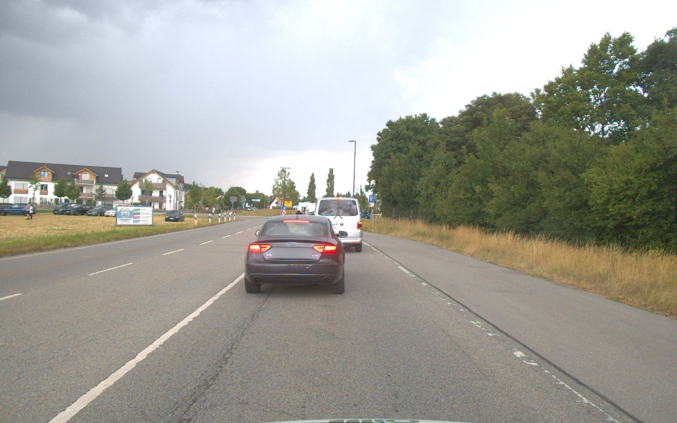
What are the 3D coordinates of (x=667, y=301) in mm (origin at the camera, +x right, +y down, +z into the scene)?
(6138, 1697, 10793)

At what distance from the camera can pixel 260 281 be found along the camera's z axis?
9511 millimetres

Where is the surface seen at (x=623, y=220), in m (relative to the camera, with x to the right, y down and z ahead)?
(10.87, 0.47, 22.17)

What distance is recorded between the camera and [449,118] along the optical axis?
2238 inches

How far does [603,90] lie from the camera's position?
3629 centimetres

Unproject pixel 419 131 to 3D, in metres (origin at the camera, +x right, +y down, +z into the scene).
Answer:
(9.81, -9.50, 73.95)

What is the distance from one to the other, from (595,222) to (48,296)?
68.7ft

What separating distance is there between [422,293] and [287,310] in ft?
9.81

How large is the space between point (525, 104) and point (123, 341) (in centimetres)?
5236

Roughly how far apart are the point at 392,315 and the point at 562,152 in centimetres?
2174

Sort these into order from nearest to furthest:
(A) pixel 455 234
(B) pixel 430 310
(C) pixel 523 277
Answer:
(B) pixel 430 310
(C) pixel 523 277
(A) pixel 455 234

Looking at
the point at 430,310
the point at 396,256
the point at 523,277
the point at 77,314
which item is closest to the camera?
the point at 77,314

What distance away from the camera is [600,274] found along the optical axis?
1391 cm

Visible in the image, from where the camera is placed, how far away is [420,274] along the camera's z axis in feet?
45.8

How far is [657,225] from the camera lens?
2026 cm

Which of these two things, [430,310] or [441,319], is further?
[430,310]

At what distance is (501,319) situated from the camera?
8.32 meters

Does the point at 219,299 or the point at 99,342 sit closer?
the point at 99,342

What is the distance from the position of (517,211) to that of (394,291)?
70.0 feet

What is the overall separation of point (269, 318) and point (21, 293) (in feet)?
17.0

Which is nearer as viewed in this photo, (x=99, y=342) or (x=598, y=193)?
(x=99, y=342)

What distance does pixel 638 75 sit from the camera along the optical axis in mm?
35708

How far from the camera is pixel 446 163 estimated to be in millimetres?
48309
